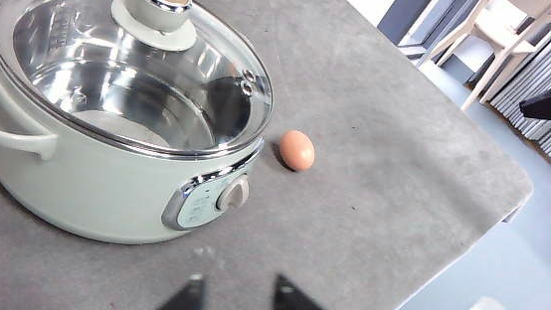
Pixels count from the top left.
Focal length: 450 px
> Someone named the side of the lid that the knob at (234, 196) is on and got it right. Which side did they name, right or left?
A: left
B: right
B
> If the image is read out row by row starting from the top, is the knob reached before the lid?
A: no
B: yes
A
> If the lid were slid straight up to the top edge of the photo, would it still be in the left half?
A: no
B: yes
B
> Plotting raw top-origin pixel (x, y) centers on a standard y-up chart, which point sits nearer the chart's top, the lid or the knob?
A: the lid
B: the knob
B
